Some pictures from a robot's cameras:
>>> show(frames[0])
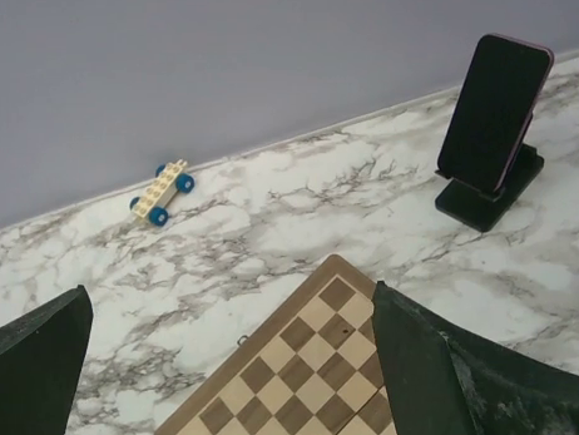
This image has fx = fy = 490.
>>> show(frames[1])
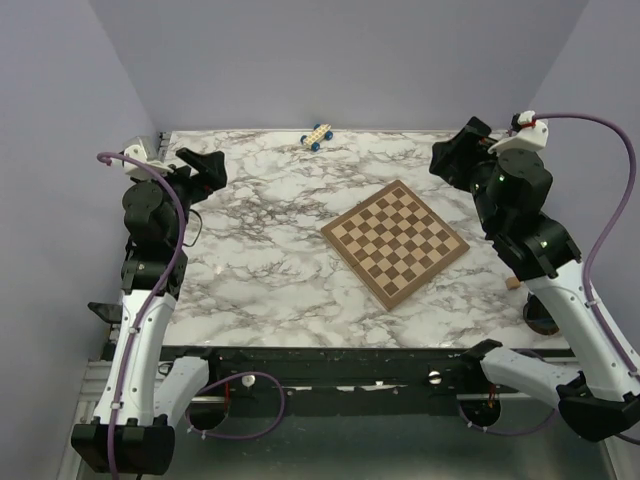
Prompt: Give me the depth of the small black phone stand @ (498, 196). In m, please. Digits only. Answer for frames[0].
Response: 0.525

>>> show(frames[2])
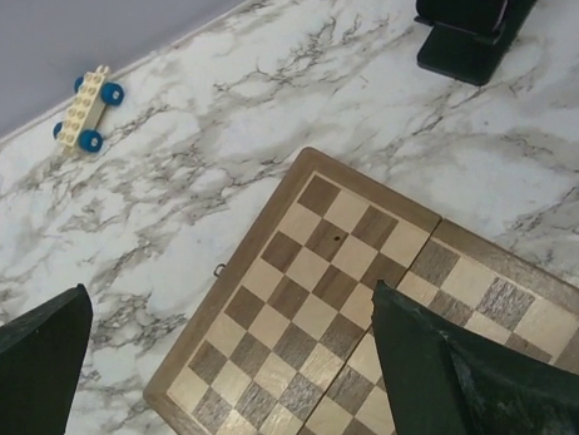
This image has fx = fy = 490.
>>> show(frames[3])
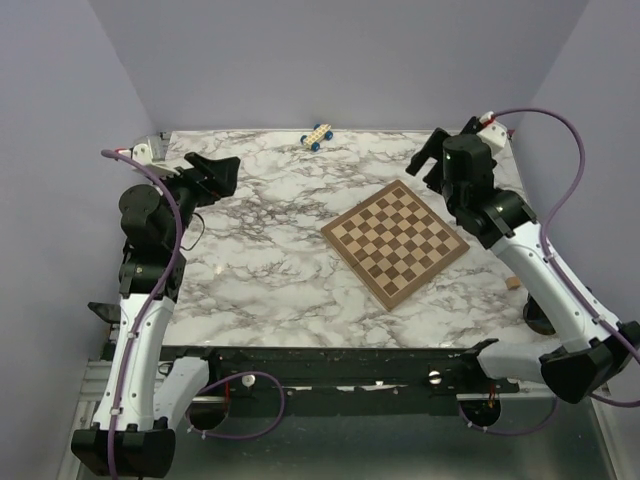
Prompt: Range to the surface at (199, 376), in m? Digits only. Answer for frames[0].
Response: 0.567

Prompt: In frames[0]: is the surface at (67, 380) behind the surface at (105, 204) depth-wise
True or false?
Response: False.

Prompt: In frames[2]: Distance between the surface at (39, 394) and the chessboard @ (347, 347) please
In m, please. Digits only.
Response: 0.326

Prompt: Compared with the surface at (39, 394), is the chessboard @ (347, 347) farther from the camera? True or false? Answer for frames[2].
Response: True.

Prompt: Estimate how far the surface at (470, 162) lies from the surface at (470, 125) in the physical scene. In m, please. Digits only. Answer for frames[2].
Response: 0.035

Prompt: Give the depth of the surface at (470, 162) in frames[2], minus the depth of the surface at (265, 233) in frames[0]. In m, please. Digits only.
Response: -0.206

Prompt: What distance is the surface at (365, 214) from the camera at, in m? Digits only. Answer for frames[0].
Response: 0.620

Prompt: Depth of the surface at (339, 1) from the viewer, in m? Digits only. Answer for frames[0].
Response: 0.578

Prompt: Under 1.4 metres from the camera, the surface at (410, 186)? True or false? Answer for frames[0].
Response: True.

